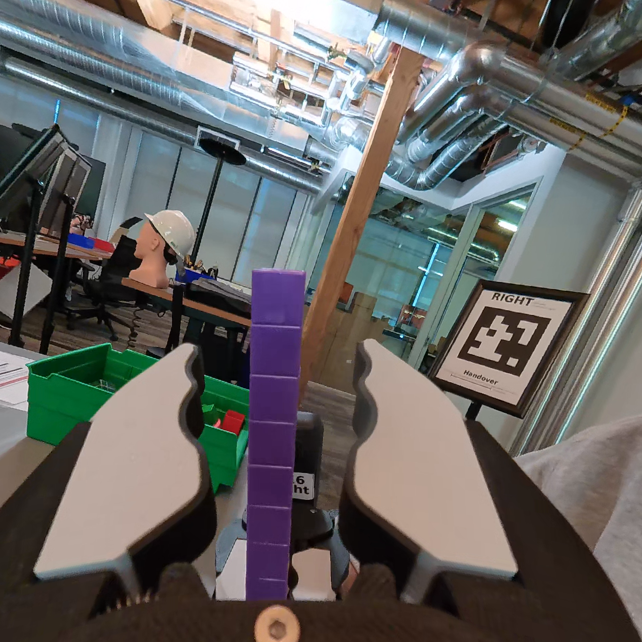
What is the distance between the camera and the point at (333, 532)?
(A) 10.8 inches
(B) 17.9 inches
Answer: (A) 10.8 inches
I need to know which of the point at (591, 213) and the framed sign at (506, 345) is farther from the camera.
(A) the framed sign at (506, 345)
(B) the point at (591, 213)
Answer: (B) the point at (591, 213)
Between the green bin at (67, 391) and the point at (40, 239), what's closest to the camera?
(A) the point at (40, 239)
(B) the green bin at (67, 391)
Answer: (B) the green bin at (67, 391)
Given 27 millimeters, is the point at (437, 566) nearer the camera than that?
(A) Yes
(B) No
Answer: (B) No
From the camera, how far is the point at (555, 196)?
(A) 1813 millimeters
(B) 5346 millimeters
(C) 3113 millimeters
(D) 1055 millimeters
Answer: (C) 3113 millimeters
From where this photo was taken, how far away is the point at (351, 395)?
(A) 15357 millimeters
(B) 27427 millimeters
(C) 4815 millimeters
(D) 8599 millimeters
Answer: (C) 4815 millimeters
